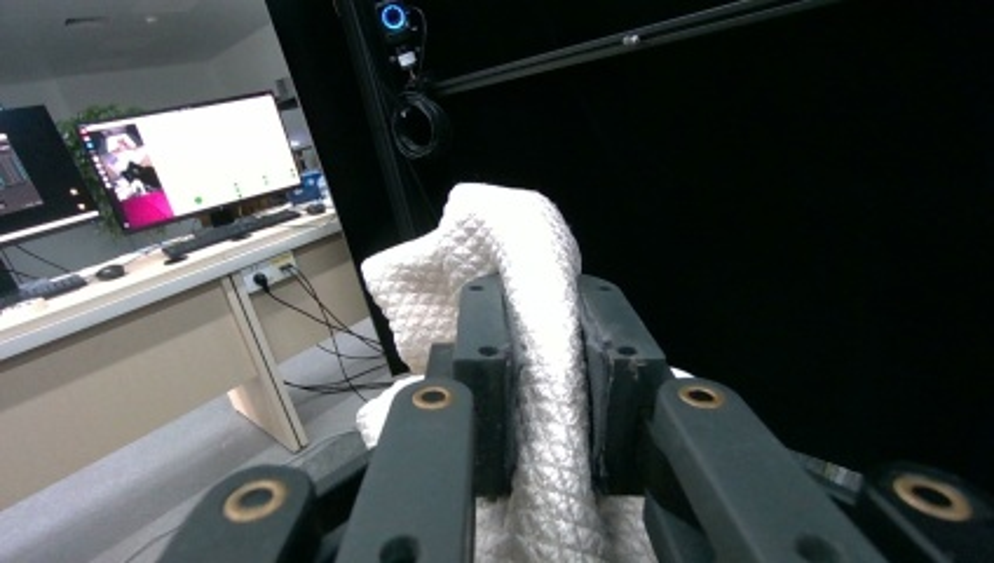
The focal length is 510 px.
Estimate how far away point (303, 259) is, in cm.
167.0
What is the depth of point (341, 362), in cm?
225.6
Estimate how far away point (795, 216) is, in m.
0.924
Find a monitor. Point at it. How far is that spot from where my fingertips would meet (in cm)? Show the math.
Where the fingertips would meet: pixel (539, 315), depth ~ 11.4 cm
Monitor: pixel (188, 158), depth ~ 171.3 cm
Forward = object depth - fingertip depth = 171.3 - 11.4 = 159.9 cm
Right of the fingertips ~ -105.2 cm
Down from the fingertips ~ -42.6 cm
Straight-line distance = sqrt(forward**2 + right**2 + down**2) = sqrt(159.9**2 + (-105.2)**2 + (-42.6)**2) = 196.1 cm
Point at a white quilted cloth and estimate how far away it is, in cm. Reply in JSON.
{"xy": [570, 526], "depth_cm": 7.9}
